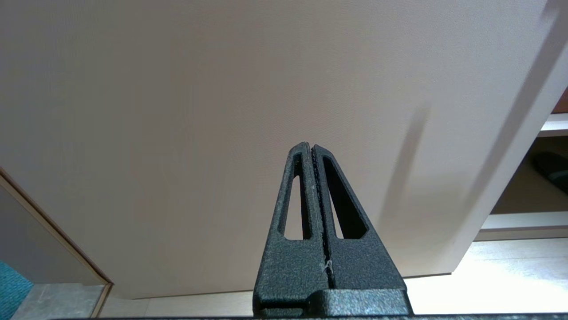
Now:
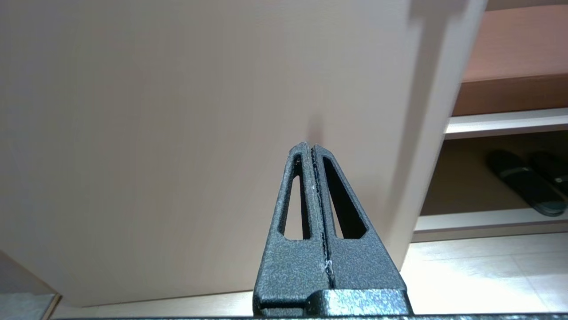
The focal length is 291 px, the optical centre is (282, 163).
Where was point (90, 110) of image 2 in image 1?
[198, 97]
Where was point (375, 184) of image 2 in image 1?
[458, 180]
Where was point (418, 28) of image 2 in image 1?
[552, 20]
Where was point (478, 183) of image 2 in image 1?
[527, 184]
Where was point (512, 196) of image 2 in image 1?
[562, 198]
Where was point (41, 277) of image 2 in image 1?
[101, 267]
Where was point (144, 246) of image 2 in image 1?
[212, 238]
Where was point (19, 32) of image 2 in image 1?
[151, 14]
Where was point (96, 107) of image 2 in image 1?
[206, 94]
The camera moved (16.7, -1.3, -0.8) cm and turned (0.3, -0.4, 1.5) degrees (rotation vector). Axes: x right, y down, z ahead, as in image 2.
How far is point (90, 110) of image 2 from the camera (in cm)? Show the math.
Same point in image 1: (198, 97)
Lens distortion: small
Without the rotation = (198, 97) rotated by (-0.3, 0.4, -1.5) degrees = (199, 101)
Parallax in x = 199 - 90 = 109 px
Pixels from centre = 199 - 282 = -83 px
Depth = (focal length * move right - pixels from centre * move ahead) / parallax = (291 * 16.7 - (-83) * (-0.8)) / 109 = (4859.7 - 66.4) / 109 = 4793.3 / 109 = 44.0 cm
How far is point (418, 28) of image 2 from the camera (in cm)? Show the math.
Same point in image 1: (552, 20)
Lens distortion: small
Without the rotation = (552, 20) rotated by (-0.3, 0.4, -1.5) degrees = (551, 14)
Parallax in x = 551 - 418 = 133 px
Pixels from centre = 551 - 282 = 269 px
Depth = (focal length * move right - pixels from centre * move ahead) / parallax = (291 * 16.7 - 269 * (-0.8)) / 133 = (4859.7 - (-215.2)) / 133 = 5074.9 / 133 = 38.2 cm
